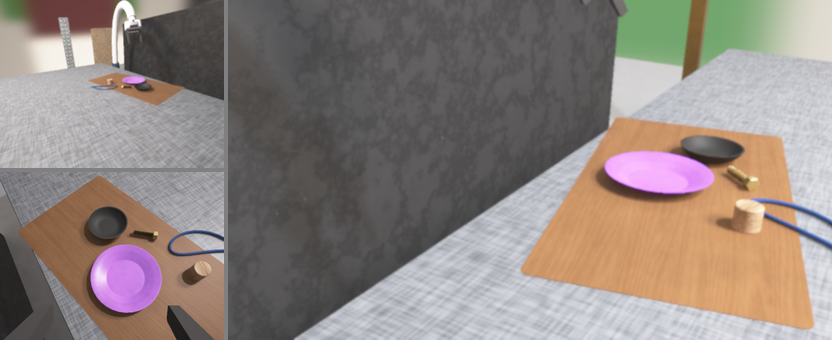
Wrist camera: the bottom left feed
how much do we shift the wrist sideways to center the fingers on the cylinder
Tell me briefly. About 18.3 cm right, I think.
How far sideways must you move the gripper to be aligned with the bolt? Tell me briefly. That's 8.9 cm right.
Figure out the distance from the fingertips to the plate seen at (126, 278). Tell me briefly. My estimate: 26.1 cm.
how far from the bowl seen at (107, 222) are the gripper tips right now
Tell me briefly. roughly 34.7 cm
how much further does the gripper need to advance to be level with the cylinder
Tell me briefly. The cylinder: 22.5 cm.
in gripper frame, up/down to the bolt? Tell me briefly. Just 1.2 cm up.
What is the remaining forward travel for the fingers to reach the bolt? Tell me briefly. 30.8 cm in the pointing direction.
